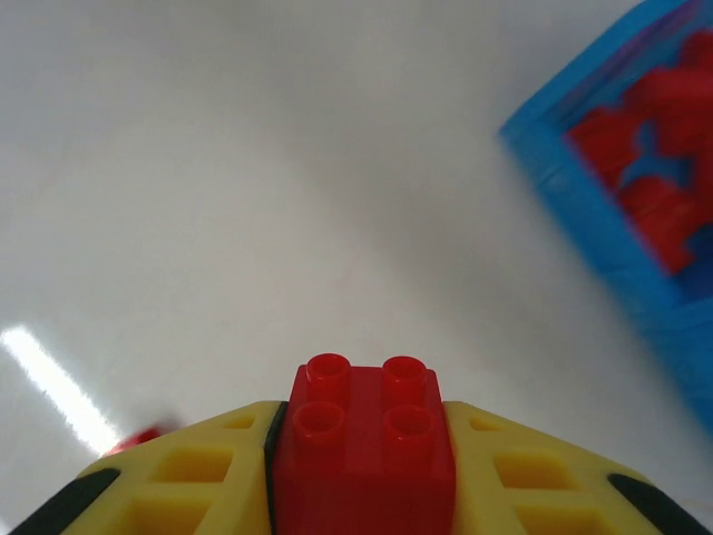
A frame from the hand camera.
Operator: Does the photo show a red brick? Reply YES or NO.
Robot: YES.
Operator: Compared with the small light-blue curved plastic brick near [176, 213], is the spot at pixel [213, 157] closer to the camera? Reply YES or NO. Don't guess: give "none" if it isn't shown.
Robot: none
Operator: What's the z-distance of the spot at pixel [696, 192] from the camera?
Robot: About 293 mm.
